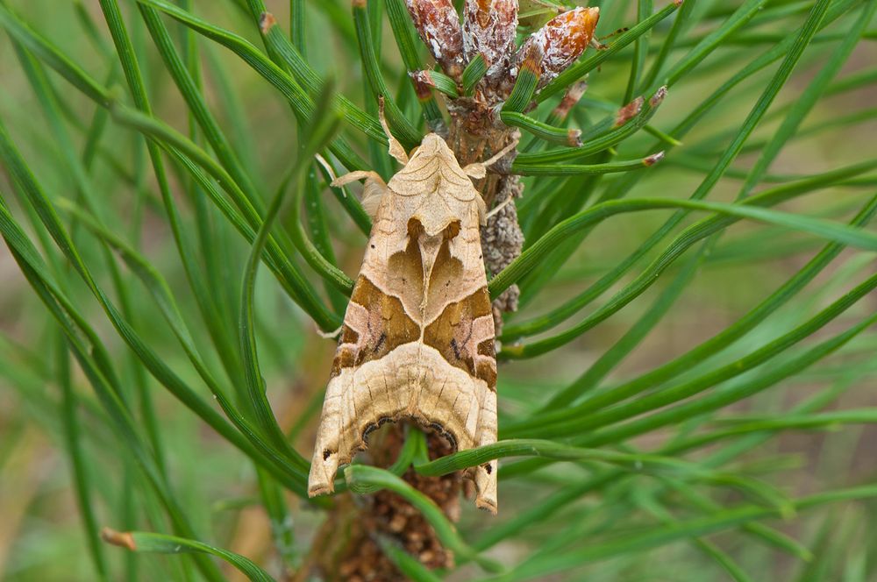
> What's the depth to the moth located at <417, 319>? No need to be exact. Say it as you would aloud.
nine centimetres
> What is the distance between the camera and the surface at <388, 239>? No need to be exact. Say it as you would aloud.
nine centimetres
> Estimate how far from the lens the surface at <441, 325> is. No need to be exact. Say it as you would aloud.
nine centimetres
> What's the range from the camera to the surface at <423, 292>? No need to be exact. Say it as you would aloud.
nine centimetres
